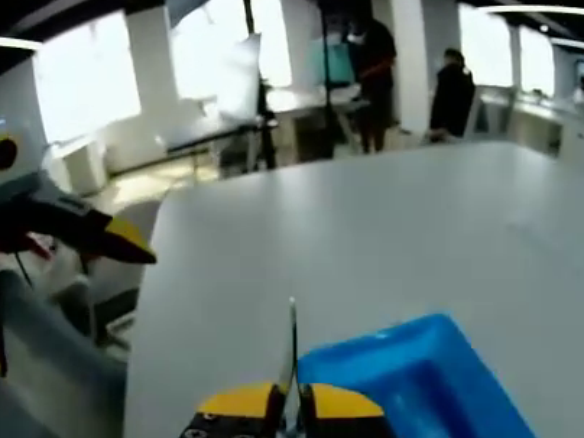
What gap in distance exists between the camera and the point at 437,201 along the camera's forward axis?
1.705 ft

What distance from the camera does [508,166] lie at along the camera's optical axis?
678 mm

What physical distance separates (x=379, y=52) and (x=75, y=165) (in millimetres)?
3461

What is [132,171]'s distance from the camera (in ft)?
12.622

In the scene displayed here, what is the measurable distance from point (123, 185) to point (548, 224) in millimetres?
3911

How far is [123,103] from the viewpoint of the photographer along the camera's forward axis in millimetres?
3440

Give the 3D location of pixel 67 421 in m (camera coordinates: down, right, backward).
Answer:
(0.173, -0.197, -0.170)

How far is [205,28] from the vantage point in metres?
3.340

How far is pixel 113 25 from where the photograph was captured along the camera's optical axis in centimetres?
292.9

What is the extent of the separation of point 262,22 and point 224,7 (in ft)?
1.796

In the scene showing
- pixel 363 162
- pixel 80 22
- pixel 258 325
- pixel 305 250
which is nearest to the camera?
pixel 258 325

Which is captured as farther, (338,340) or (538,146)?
(538,146)

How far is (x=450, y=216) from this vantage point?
0.467 metres

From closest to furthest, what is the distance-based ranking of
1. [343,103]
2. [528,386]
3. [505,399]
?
[505,399], [528,386], [343,103]

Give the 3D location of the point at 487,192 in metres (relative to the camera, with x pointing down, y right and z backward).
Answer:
(-0.058, 0.400, -0.538)

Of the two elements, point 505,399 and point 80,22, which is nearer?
point 505,399

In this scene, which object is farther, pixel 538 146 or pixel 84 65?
pixel 84 65

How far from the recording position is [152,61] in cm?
334.0

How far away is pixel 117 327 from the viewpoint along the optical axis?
36.49 inches

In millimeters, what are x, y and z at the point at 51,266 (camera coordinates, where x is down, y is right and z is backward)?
(131, -711, -699)

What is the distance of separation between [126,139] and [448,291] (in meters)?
4.280

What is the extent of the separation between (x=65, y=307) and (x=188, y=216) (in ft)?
1.882

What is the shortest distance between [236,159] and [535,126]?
2804mm
